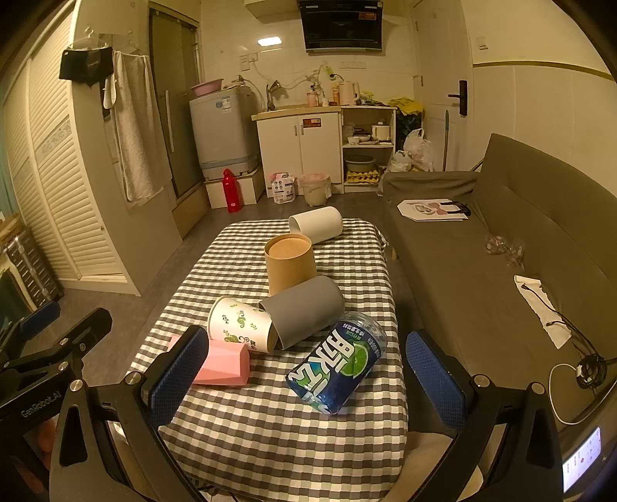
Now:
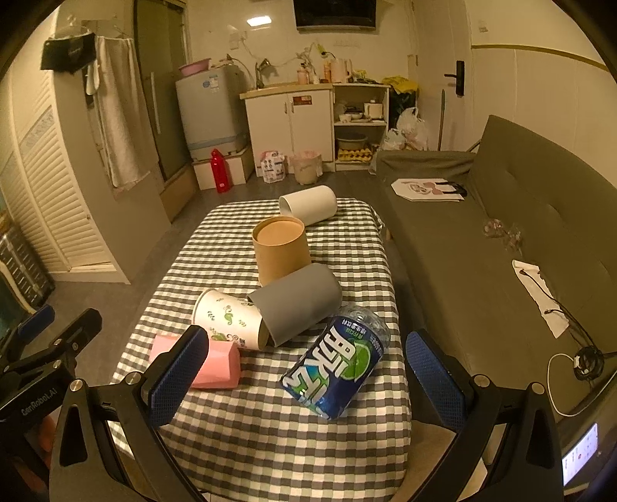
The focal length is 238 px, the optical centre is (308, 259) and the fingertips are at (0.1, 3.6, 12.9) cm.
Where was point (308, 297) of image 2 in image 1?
[313, 306]
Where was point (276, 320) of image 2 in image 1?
[284, 326]
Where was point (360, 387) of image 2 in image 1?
[358, 385]
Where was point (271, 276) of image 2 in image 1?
[280, 287]
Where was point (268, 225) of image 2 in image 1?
[279, 242]
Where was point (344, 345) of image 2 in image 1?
[344, 345]
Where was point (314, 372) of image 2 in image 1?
[317, 368]
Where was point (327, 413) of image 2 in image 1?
[328, 409]
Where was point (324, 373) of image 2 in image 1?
[325, 369]
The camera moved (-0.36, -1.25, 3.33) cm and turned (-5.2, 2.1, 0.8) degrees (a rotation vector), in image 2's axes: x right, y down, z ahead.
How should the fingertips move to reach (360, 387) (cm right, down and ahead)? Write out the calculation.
Same point in image 1: (358, 385)
Lens distortion: noticeable, but triangulation still works here
Corrected for the turn = (358, 385) rotated by (5.2, -2.1, -0.8) degrees = (349, 357)
Disparity in y = 357 - 387 = -30 px
Pixels from centre = 357 - 259 = 98 px
Depth = (focal length * move down - pixels from centre * move ahead) / disparity = (238 * (-1.25) - 98 * 3.33) / (-30) = (-297.5 - 326.34) / (-30) = -623.84 / (-30) = 20.8 cm
Right of the camera ≈ 5.1 cm
Down from the camera ≈ 12.6 cm
Offset = (right, down, depth) - fingertips = (5.1, 12.6, 20.8) - (0.1, 3.6, 12.9) = (5.0, 9.0, 7.9) cm
Between the fingers? no
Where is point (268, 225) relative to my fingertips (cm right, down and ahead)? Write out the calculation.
Same point in image 1: (279, 242)
Lens distortion: small
Corrected for the turn = (279, 242) rotated by (5.2, -2.1, -0.8) degrees = (269, 220)
Disparity in y = 220 - 225 = -5 px, too small to triangulate
Depth ≈ 34.3 cm
Right of the camera = (x - centre x) * depth / focal length = (268 - 308) * 34.3 / 238 = -5.8 cm
Down from the camera = (y - centre y) * depth / focal length = (225 - 259) * 34.3 / 238 = -4.9 cm
Offset = (right, down, depth) - fingertips = (-5.8, -4.9, 34.3) - (0.1, 3.6, 12.9) = (-5.9, -8.5, 21.4) cm
Between the fingers? no
